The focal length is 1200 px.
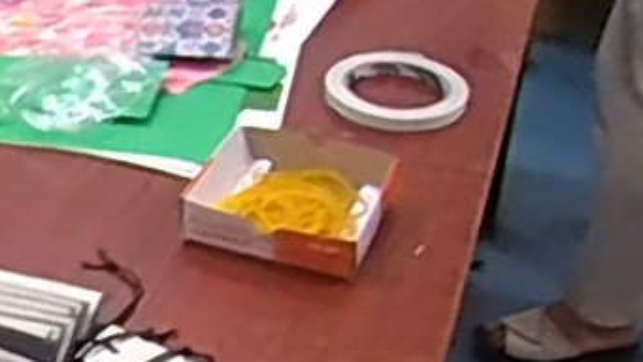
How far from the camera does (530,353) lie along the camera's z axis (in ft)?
6.050

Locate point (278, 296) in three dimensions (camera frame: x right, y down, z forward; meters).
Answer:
(-0.025, 0.067, 0.699)

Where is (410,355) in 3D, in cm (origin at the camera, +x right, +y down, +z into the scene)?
(4.8, 9.5, 66.0)

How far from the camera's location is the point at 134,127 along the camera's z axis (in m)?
0.848

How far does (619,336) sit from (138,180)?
48.44 inches

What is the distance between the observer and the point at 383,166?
2.663 ft

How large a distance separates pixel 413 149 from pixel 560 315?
3.348 feet

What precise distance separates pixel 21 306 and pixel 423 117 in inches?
14.69

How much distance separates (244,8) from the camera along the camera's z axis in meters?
0.993

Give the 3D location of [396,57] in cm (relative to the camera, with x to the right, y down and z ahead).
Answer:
(6.1, -10.0, 97.9)

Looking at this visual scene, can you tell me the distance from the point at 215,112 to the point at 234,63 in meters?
0.067

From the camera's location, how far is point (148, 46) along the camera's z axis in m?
0.926

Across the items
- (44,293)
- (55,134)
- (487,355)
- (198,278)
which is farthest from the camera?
(487,355)

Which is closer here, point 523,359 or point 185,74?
point 185,74

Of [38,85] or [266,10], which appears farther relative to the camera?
[266,10]

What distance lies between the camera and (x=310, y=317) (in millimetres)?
686

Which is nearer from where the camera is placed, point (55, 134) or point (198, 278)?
point (198, 278)

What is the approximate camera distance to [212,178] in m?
0.801

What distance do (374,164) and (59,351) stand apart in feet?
0.908

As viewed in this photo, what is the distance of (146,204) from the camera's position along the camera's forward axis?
76.6 cm

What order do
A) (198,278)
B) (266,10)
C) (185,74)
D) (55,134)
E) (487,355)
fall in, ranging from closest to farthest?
(198,278), (55,134), (185,74), (266,10), (487,355)

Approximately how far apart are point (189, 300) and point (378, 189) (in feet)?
0.554

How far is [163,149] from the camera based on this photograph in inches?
33.39
